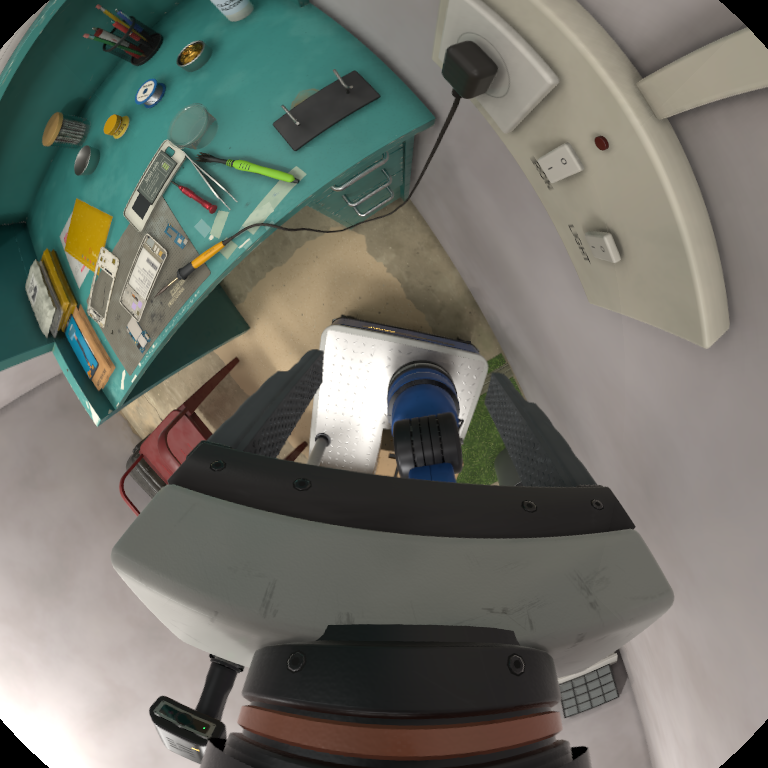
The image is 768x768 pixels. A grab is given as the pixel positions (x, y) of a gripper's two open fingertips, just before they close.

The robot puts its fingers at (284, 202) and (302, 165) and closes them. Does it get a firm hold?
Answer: No

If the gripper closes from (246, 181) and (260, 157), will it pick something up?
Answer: Yes

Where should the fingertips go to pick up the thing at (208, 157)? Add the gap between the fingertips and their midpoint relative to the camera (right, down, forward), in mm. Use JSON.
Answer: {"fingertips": [[240, 178], [250, 155]], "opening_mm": 37, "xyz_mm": [-193, -303, 323]}

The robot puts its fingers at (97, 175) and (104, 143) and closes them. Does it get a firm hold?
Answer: No

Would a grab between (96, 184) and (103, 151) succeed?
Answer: No

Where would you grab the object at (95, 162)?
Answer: [[91, 177], [98, 145]]

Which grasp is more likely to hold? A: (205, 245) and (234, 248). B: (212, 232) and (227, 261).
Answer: B

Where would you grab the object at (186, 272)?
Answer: [[204, 239], [214, 269]]

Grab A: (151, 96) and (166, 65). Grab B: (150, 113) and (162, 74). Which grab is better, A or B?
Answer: B

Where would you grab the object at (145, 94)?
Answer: [[141, 112], [165, 78]]

